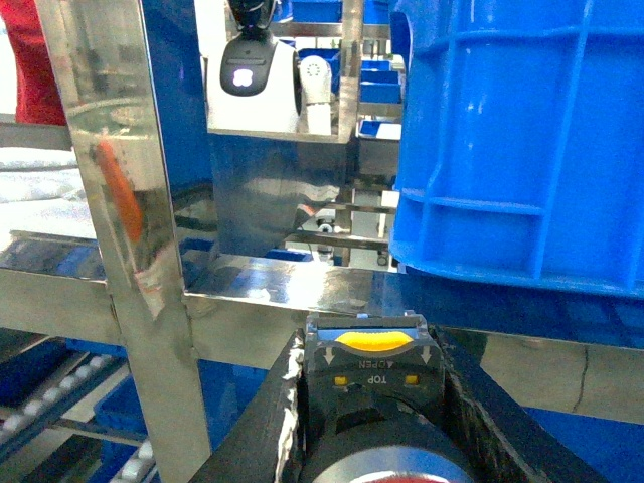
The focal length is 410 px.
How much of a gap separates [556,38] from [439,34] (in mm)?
35

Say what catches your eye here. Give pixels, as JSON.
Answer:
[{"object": "red button", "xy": [386, 481]}, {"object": "steel post", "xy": [122, 201]}]

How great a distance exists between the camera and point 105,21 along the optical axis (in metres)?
0.130

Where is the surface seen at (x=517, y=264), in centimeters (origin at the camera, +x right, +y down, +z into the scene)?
(6.2, 0.5, 13.6)

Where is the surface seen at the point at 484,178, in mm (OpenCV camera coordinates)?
(49, -23, 130)

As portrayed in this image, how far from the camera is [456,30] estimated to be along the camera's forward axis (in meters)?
0.124

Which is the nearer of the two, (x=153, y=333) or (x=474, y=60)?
(x=474, y=60)

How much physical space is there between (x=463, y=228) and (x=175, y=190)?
10.8cm

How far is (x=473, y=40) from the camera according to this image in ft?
0.401

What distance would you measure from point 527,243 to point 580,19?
0.066 metres

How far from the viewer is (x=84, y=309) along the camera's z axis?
0.187m

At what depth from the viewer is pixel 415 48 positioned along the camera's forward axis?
0.148m

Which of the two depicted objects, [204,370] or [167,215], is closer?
[167,215]

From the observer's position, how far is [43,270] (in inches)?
7.25

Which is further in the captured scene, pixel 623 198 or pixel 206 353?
pixel 206 353

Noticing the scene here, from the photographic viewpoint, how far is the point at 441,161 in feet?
0.433

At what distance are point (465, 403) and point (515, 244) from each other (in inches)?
3.04

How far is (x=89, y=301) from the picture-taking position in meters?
0.184
